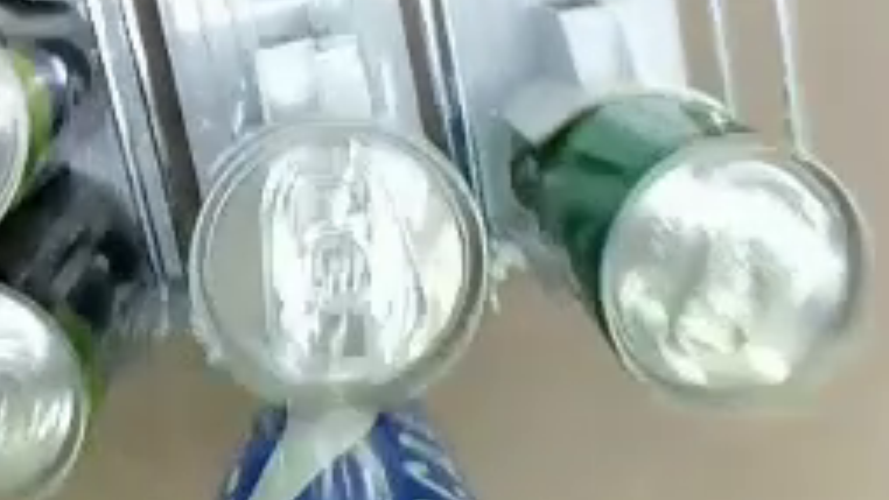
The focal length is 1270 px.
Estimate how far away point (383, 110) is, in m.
0.341
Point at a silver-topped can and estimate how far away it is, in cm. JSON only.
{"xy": [337, 263], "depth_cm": 21.3}
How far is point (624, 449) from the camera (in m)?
0.384
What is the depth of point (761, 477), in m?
0.386
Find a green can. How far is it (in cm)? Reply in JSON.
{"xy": [722, 256], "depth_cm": 21.7}
